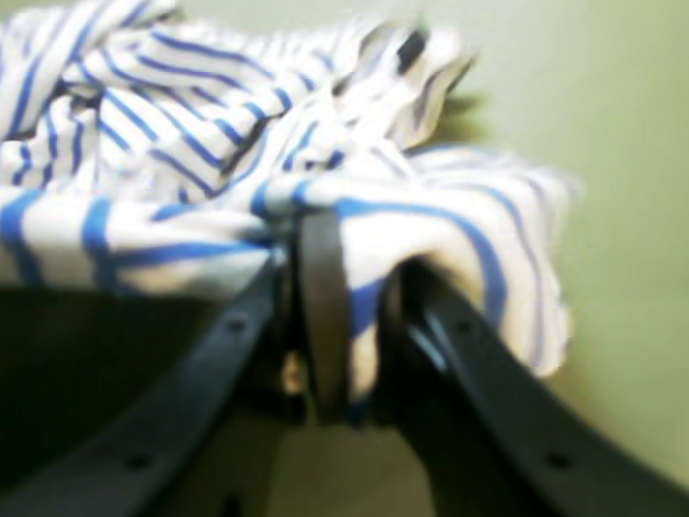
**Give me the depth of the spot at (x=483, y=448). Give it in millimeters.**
64 millimeters from the camera.

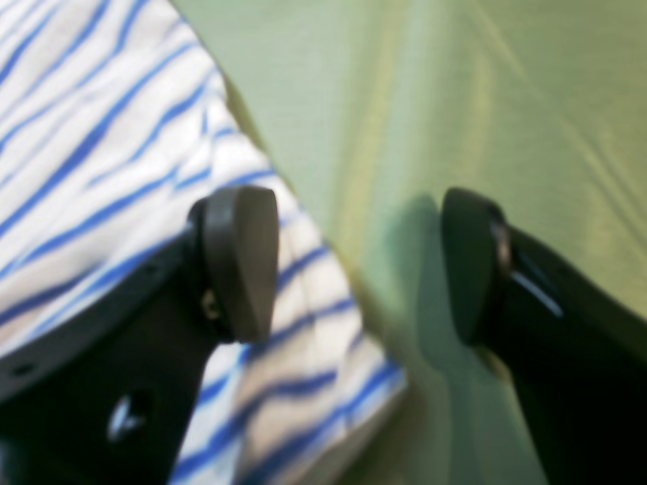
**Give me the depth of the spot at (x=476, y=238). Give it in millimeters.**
84 millimeters from the camera.

